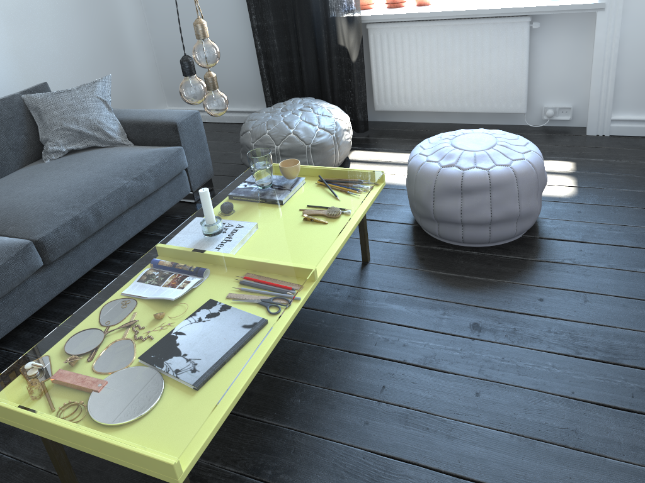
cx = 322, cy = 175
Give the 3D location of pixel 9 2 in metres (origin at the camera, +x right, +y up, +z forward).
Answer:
(-1.82, 1.00, 3.22)

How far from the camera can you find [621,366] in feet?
5.57

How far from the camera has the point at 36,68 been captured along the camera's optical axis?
3412 mm

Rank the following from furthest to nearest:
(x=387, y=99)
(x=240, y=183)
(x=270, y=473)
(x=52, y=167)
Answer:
(x=240, y=183) > (x=387, y=99) > (x=52, y=167) > (x=270, y=473)

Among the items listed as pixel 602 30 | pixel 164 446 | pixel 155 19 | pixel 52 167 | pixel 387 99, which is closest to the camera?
pixel 52 167

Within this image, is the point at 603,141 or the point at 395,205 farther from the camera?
the point at 603,141

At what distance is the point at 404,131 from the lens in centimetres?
372

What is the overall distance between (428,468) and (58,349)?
36.4 feet

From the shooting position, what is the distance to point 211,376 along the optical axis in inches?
411

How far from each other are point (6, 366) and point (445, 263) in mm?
1723

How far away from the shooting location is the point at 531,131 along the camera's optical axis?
3.46 metres

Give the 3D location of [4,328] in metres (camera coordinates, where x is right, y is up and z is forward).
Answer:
(-1.18, -0.57, 2.06)

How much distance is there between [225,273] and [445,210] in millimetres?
9665

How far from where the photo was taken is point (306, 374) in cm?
182

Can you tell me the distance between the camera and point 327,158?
3.12 metres

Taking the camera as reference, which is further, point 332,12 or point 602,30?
point 332,12

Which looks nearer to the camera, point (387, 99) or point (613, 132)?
point (613, 132)

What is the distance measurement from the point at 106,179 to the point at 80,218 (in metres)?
0.29

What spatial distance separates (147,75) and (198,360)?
305 inches

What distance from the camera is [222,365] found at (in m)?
10.5

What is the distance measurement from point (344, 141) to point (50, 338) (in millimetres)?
10506

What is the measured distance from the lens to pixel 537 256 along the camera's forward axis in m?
2.27

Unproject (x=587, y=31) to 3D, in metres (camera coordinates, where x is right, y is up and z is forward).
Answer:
(1.53, 0.83, 3.20)
